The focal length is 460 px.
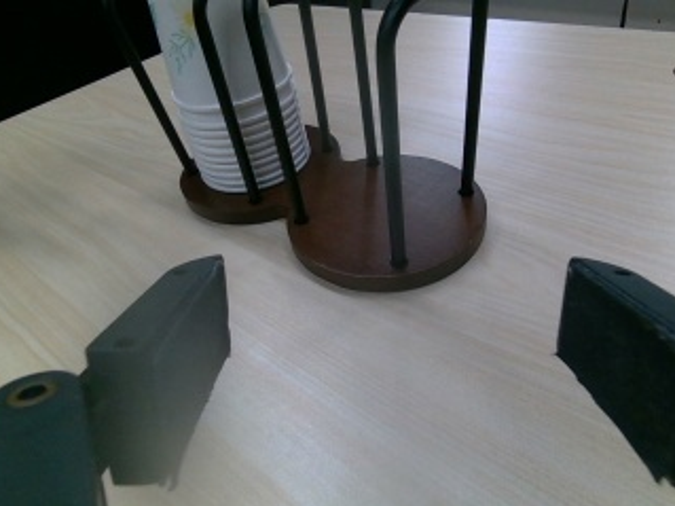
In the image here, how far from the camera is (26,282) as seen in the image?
0.874ft

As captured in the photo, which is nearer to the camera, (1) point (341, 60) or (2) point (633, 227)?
(2) point (633, 227)

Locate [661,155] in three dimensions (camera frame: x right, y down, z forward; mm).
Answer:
(193, -58, 265)

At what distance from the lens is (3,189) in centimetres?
35.7

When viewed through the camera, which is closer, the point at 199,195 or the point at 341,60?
the point at 199,195

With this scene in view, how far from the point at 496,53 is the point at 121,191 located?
340 millimetres

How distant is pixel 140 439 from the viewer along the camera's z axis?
0.068 meters

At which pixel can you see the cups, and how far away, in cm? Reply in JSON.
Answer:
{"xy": [233, 96], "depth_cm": 24.3}

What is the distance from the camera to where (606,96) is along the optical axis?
328 mm

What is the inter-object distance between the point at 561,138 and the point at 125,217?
28.8 centimetres

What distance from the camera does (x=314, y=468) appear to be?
0.160 metres

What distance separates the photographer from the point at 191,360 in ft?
0.258

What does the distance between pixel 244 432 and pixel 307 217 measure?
117mm

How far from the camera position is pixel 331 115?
0.369m

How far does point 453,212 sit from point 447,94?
0.558 ft

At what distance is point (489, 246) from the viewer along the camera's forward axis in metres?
0.230

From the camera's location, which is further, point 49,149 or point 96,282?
point 49,149

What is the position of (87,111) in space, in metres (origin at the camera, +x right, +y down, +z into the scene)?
(-0.243, -0.139, 0.455)
